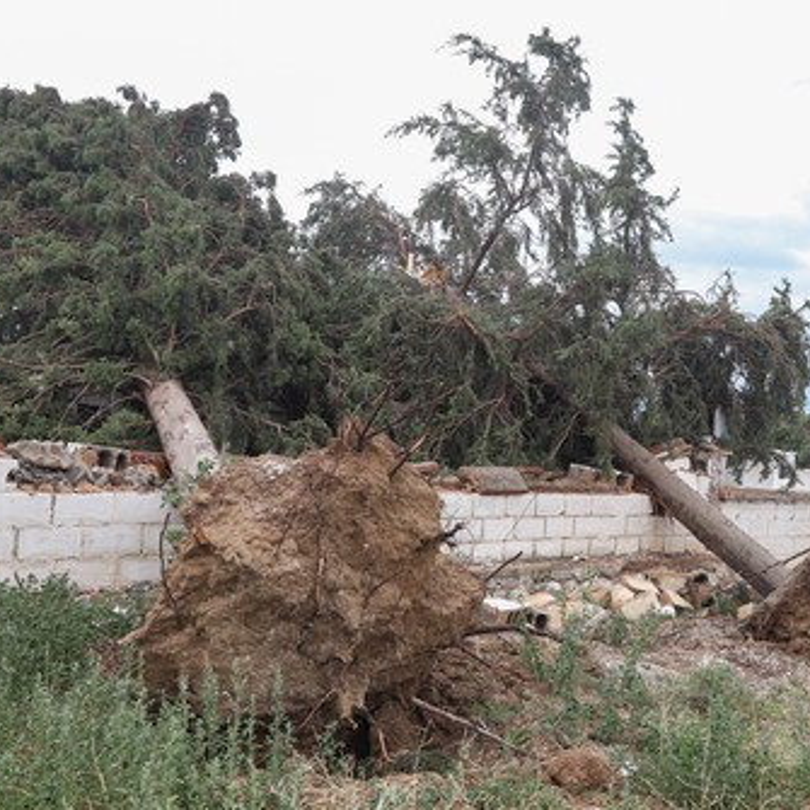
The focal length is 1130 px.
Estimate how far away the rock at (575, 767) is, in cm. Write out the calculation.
Edges: (544, 776), (615, 766)
True span ~ 28.2 cm
Span in the image = sqrt((615 - 544)**2 + (776 - 766)**2) = 72 px
Depth = focal length * true span / span in the image = 1130 * 28.2 / 72 = 442.6 cm
